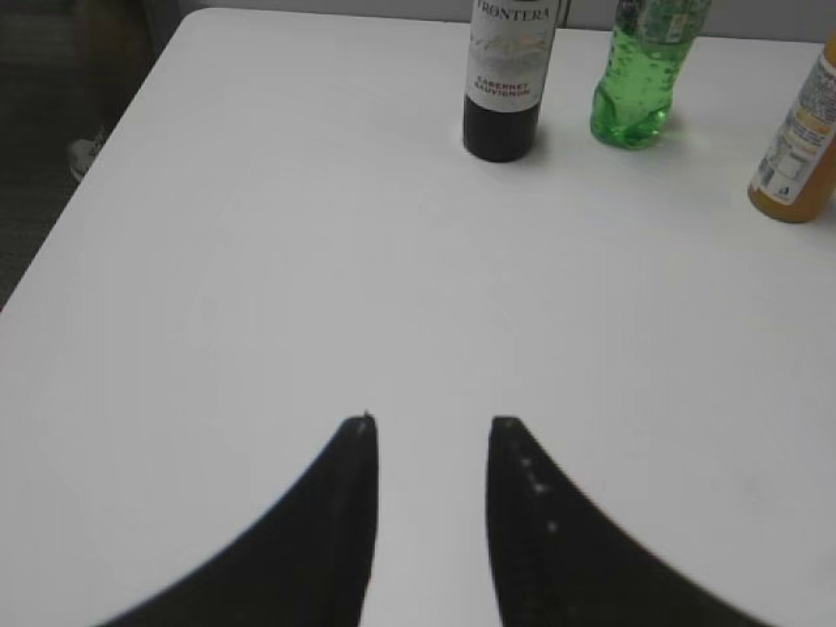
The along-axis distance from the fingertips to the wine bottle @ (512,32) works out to 38 cm.
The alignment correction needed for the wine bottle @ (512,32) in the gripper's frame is 6 cm to the right and 9 cm up.
